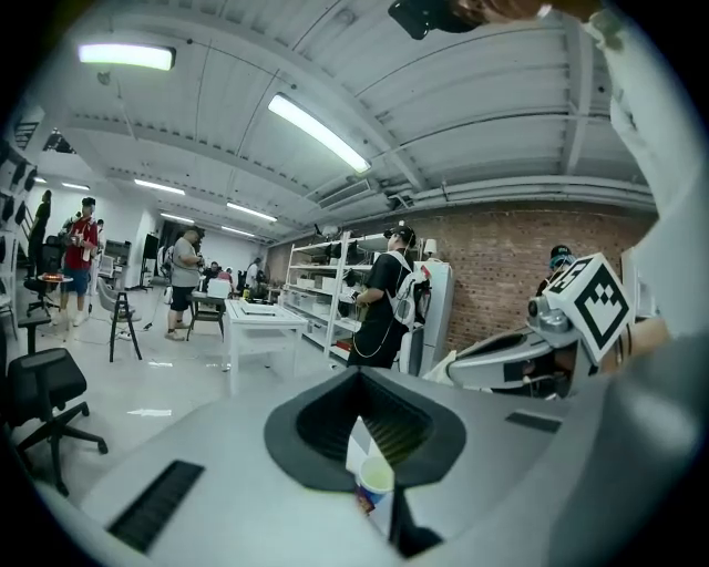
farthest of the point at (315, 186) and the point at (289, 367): the point at (315, 186)
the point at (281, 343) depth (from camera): 1.25 metres
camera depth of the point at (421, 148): 1.58 metres
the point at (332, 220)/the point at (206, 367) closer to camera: the point at (206, 367)
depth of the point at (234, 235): 4.80 metres
